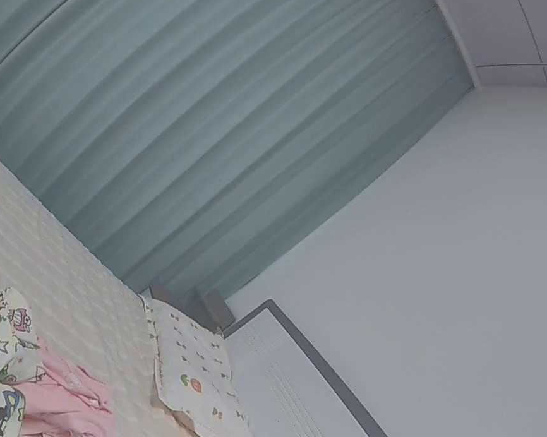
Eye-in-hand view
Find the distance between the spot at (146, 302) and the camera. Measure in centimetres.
Approximately 129.5 cm.
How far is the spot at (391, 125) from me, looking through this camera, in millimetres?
I'd say 2069 mm.
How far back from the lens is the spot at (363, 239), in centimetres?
Depth: 168.9 cm.
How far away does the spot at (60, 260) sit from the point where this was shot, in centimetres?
Somewhere near 85.4 cm.
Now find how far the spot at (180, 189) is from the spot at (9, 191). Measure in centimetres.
Roughly 85.8 cm in a straight line.
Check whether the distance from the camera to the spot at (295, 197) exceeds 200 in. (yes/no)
No.
